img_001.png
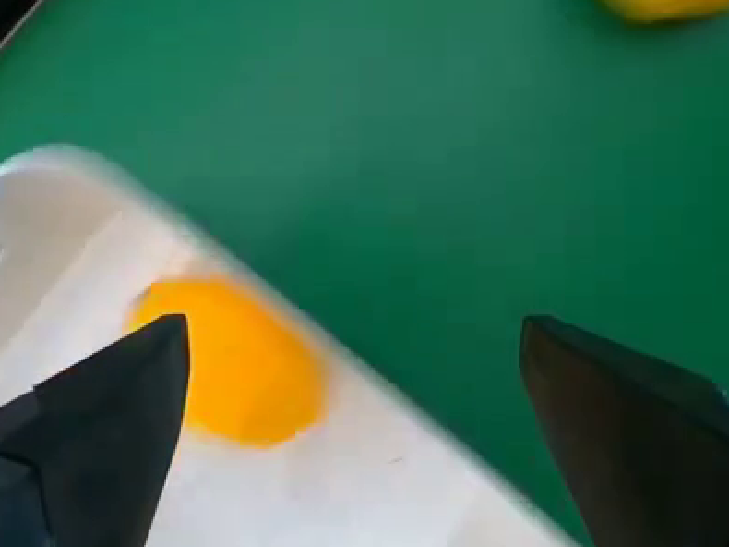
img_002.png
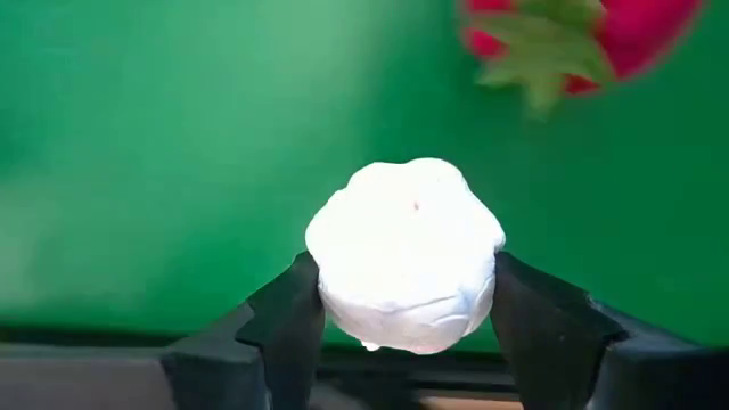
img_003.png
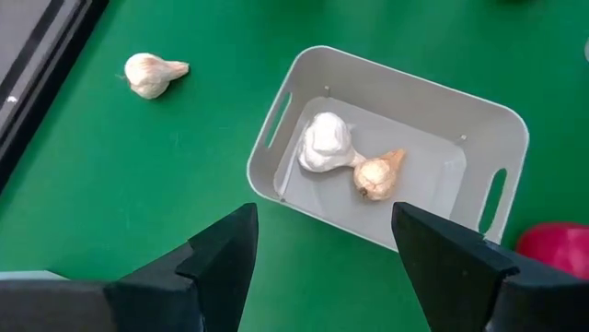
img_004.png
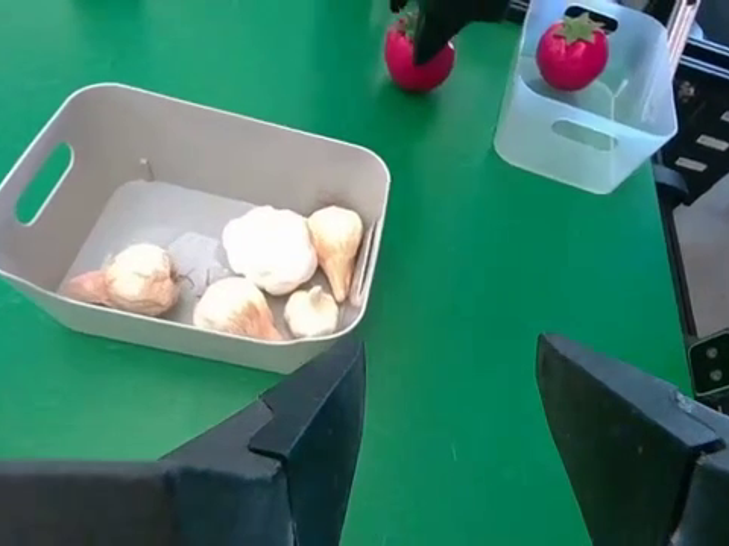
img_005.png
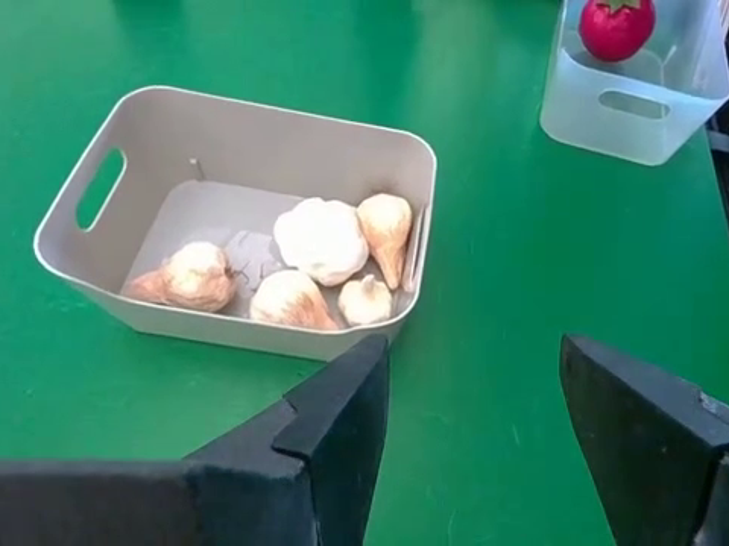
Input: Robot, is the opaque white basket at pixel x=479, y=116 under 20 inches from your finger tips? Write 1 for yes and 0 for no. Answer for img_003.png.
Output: 1
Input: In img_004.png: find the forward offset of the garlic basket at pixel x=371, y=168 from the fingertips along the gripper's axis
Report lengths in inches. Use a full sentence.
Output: Along where the gripper points, the separation between its tips and the garlic basket at pixel x=371, y=168 is 9.2 inches.
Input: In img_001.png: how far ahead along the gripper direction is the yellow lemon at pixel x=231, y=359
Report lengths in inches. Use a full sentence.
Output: Moving straight along its axis, the tool tip reaches the level of the yellow lemon at pixel x=231, y=359 after 2.3 inches.
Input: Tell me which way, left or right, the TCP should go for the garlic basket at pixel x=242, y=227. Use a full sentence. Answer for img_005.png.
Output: With respect to the fingers, the garlic basket at pixel x=242, y=227 is located on the left.
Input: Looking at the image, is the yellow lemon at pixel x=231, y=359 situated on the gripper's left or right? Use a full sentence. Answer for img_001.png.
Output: To grasp the yellow lemon at pixel x=231, y=359, the jaws have to slide left.
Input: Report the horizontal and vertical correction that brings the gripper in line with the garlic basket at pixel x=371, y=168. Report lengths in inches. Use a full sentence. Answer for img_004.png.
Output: The end effector points straight at the garlic basket at pixel x=371, y=168 after shifting 1.3 inches left and 0.5 inches up.
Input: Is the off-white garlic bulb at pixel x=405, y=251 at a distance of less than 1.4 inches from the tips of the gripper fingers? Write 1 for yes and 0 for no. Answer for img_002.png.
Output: 1
